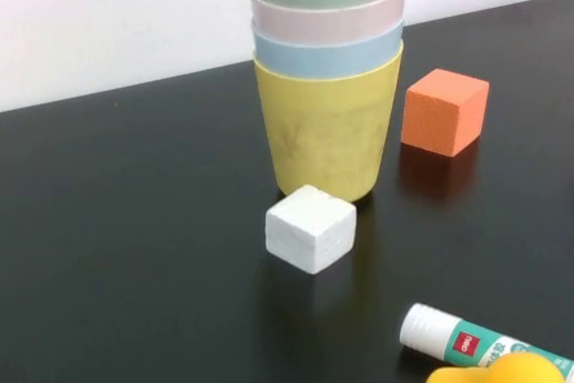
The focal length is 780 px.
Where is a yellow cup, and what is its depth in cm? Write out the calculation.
Pixel: (326, 125)
Edge pixels: (267, 134), (389, 122)
Size in pixels = sqrt((389 - 267)^2 + (134 - 122)^2) = 123 px
Actual size: about 6.8 cm
Depth = focal length * actual size / size in pixels = 780 * 6.8 / 123 = 43.1 cm
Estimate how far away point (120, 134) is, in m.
0.550
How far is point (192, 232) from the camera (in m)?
0.450
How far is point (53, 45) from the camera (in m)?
0.580
